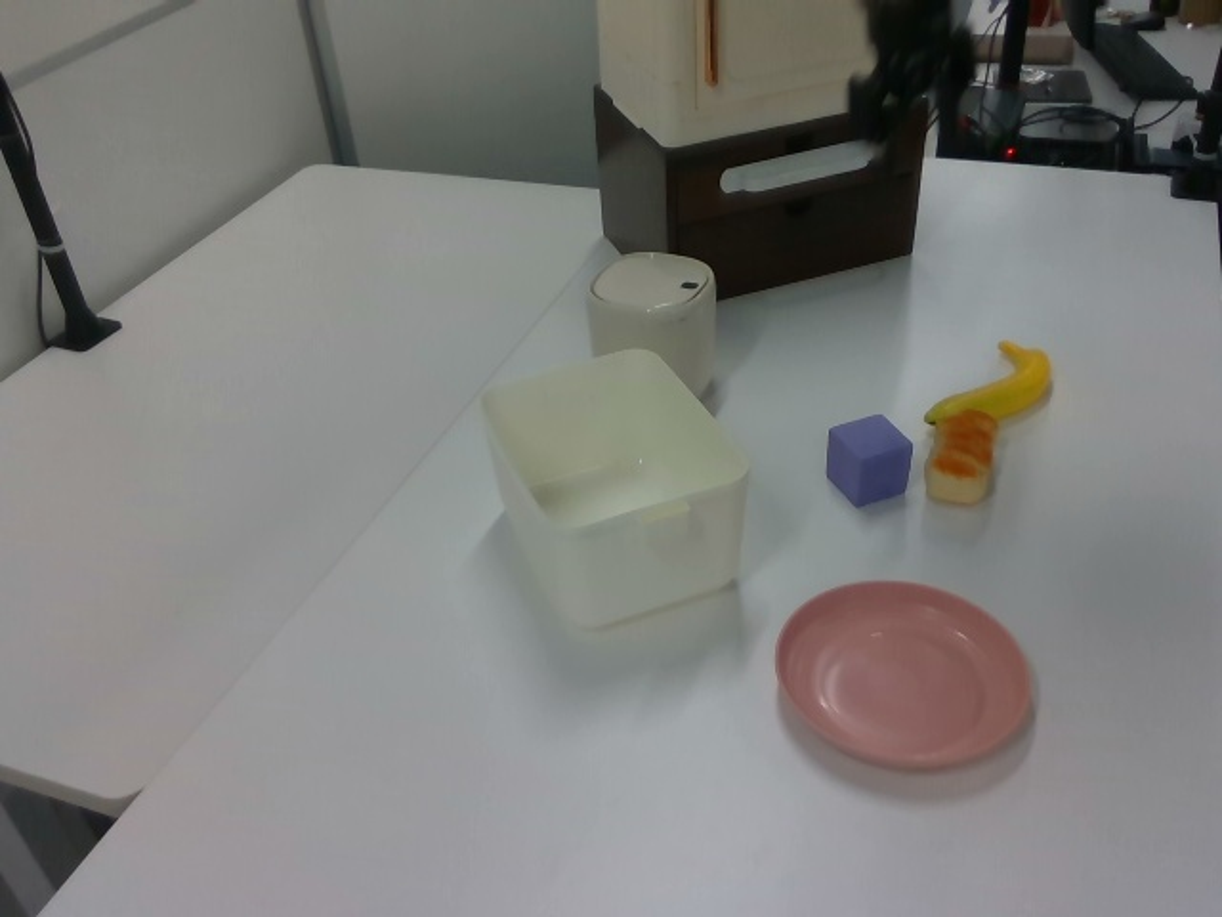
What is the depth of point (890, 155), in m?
1.076
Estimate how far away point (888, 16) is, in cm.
100.3
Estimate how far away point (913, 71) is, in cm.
104.0
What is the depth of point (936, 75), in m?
1.066
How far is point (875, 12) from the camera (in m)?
1.012
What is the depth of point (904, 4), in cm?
99.0
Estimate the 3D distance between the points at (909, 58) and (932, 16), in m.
0.047
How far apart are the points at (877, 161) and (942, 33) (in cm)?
12.3
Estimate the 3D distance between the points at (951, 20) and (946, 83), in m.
0.069
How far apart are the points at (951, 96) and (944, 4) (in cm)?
11.9
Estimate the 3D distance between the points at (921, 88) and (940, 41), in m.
0.057
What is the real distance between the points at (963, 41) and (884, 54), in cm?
9.8
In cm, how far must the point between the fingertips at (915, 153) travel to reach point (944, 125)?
4.5
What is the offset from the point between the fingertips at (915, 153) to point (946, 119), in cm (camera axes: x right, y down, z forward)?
3.1, -3.5, 0.6
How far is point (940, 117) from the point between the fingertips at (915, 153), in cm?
4.7
